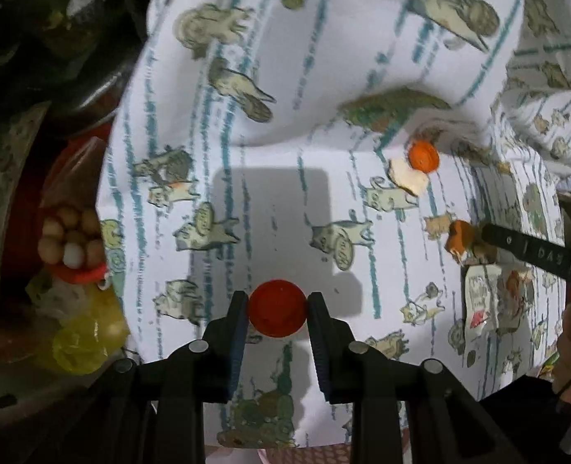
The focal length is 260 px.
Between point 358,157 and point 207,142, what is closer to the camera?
point 207,142

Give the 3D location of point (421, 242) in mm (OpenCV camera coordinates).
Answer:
(117, 9, 198)

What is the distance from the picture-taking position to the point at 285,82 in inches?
4.51

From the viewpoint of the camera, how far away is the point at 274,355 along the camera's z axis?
0.17 m

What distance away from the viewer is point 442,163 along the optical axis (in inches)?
8.53

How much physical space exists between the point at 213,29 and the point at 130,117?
70mm

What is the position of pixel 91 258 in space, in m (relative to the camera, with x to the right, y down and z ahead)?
(-0.291, 0.040, 0.300)

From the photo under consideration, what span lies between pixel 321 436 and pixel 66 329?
34.9cm

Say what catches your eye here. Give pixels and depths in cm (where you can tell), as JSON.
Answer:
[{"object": "red bottle cap", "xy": [277, 314], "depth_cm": 11.7}, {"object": "pink perforated basket", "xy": [305, 460]}, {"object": "yellow bag", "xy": [82, 338], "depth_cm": 24.5}]

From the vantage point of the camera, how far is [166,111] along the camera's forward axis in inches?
5.13

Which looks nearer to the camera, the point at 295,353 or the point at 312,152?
the point at 295,353

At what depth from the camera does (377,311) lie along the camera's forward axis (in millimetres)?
183

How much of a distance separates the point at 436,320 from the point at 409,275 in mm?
50

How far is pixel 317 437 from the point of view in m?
0.16

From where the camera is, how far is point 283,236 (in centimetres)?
19.1

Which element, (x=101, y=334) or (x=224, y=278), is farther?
(x=101, y=334)

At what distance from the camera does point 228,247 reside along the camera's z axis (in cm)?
18.7

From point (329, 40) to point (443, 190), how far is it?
0.621 ft
